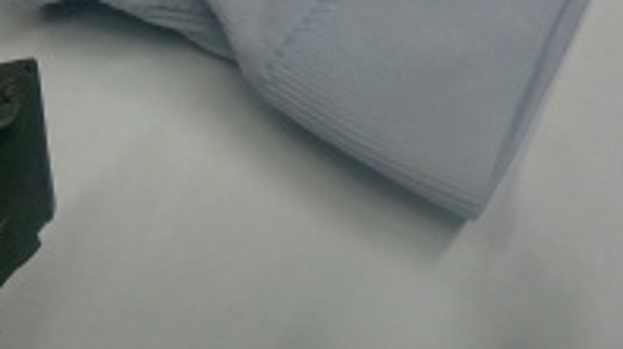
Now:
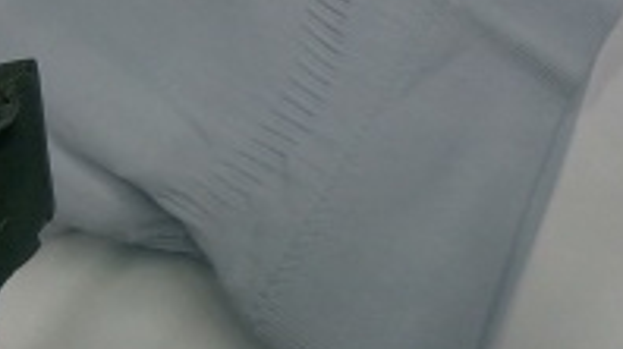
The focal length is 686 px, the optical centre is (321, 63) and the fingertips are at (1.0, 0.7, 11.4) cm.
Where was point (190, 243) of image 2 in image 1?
[198, 6]
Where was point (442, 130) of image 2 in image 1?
out of view
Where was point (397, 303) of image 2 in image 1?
[422, 81]
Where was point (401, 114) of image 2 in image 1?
out of view
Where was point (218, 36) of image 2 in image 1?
out of view
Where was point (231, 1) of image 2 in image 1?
out of view
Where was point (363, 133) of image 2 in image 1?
out of view
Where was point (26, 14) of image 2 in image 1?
out of view
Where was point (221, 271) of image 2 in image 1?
[232, 28]
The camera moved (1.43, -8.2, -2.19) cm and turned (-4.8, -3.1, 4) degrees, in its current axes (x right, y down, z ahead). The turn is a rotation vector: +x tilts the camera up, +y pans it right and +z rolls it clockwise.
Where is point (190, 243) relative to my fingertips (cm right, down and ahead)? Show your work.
Same point in image 1: (198, 6)
Lens distortion: small
Corrected for the turn = (198, 6) rotated by (4.8, 3.1, -4) degrees = (229, -44)
Parallax in y = -44 − 243 = -287 px
Pixels from centre = -44 − 63 = -107 px
Depth = (focal length × move down − pixels from centre × move ahead) / parallax = (686 × (-8.2) − (-107) × (-2.19)) / (-287) = (-5625.2 − 234.33) / (-287) = -5859.53 / (-287) = 20.4 cm
Right of the camera = (x − centre x) × depth / focal length = (190 − 321) × 20.4 / 686 = -3.9 cm
Down from the camera = (y − centre y) × depth / focal length = (243 − 63) × 20.4 / 686 = 5.4 cm
From the fingertips = (right, down, depth) − fingertips = (-3.9, 5.4, 20.4) − (1.0, 0.7, 11.4) = (-4.9, 4.7, 9.0) cm
Between the fingers? no
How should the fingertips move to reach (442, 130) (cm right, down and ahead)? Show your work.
Same point in image 1: out of view, so can't triangulate
Depth ≈ 23.7 cm
Right of the camera = (x − centre x) × depth / focal length = (442 − 321) × 23.7 / 686 = 4.2 cm
Down from the camera = (y − centre y) × depth / focal length = (130 − 63) × 23.7 / 686 = 2.3 cm
From the fingertips = (right, down, depth) − fingertips = (4.2, 2.3, 23.7) − (1.0, 0.7, 11.4) = (3.2, 1.6, 12.3) cm
Between the fingers? no
